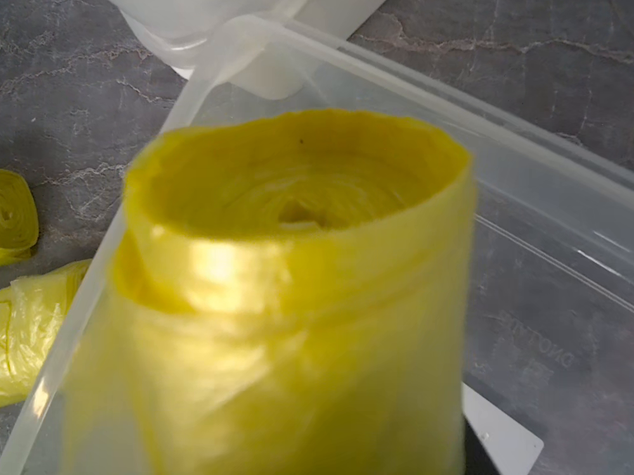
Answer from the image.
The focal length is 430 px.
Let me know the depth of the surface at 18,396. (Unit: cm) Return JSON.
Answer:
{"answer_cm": 23.9}
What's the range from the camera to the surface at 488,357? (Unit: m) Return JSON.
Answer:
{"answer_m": 0.202}
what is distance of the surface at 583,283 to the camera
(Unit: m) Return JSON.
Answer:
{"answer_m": 0.188}
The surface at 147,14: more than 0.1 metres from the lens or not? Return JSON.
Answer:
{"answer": true}
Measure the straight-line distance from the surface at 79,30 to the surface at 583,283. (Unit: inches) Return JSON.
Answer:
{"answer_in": 12.8}
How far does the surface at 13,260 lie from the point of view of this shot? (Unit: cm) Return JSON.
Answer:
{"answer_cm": 28.0}
